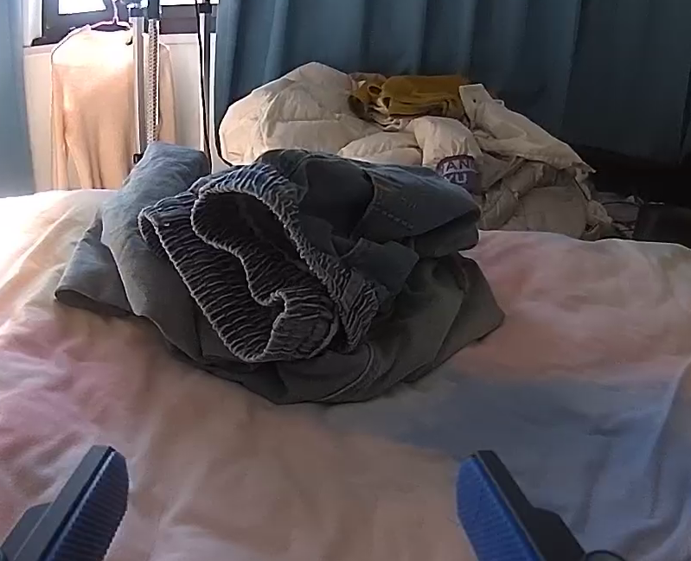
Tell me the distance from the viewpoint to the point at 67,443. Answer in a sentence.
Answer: The camera is separated from the point at 67,443 by 0.277m.
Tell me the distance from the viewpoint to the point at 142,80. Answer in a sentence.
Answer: The camera is separated from the point at 142,80 by 1.198m.
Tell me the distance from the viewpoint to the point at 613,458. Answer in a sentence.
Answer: The camera is separated from the point at 613,458 by 0.342m.
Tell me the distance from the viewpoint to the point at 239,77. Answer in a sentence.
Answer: The camera is separated from the point at 239,77 by 1.423m.
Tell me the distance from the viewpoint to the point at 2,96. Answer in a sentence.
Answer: The camera is separated from the point at 2,96 by 1.293m.
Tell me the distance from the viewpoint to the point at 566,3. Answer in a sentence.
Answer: The camera is separated from the point at 566,3 by 1.373m.
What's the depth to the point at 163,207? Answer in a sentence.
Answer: Seen from the camera, the point at 163,207 lies at a depth of 0.372m.
